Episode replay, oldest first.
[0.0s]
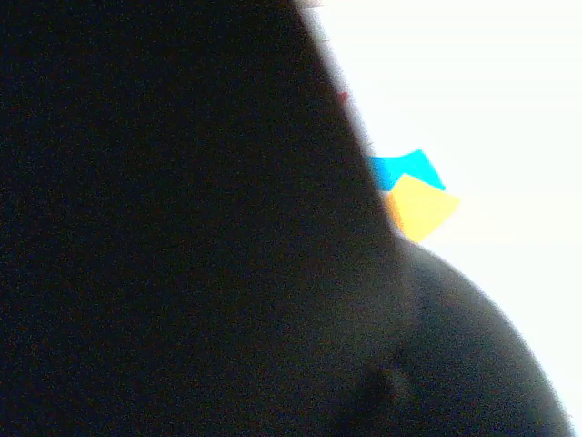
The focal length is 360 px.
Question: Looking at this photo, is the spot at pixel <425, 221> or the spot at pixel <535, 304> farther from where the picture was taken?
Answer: spot at pixel <425, 221>

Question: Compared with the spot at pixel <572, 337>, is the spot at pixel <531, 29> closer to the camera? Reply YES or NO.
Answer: NO.

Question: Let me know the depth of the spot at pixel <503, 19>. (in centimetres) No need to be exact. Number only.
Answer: 37

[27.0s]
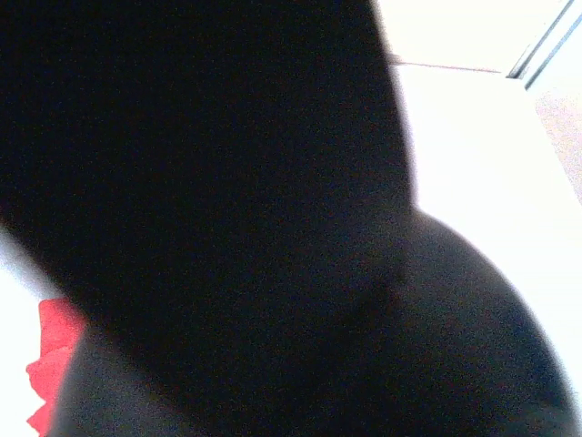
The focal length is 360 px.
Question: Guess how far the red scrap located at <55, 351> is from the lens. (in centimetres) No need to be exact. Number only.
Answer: 24

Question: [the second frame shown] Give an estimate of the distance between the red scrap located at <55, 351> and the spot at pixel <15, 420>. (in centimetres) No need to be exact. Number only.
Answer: 4

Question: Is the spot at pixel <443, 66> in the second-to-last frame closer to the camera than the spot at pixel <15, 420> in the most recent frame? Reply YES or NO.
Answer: NO.

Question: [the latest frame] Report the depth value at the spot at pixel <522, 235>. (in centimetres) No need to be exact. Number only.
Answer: 34

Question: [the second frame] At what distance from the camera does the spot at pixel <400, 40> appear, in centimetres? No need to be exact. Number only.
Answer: 46

